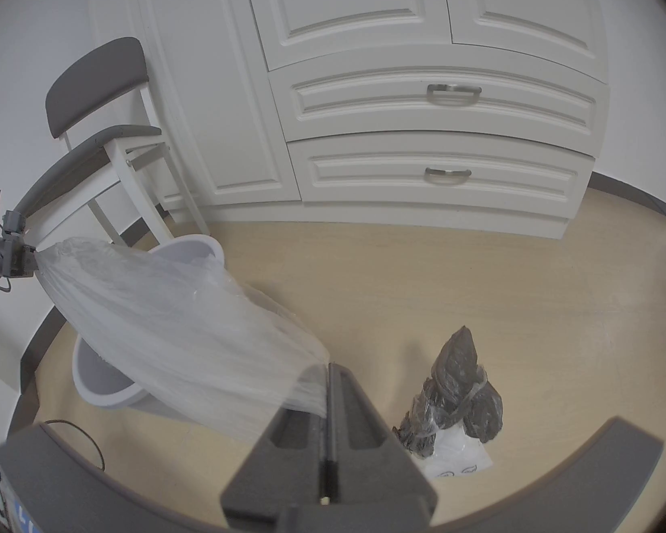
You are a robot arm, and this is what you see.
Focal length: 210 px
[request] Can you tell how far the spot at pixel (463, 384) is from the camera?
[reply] 0.161 metres
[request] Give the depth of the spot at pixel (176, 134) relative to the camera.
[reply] 0.527 metres
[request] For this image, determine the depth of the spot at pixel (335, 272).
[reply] 0.497 metres
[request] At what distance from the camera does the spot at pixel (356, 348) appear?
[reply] 0.355 metres
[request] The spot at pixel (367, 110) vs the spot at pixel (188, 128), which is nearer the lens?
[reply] the spot at pixel (367, 110)
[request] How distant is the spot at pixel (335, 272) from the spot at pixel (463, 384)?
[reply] 0.367 metres
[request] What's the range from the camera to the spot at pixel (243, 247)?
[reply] 0.639 metres
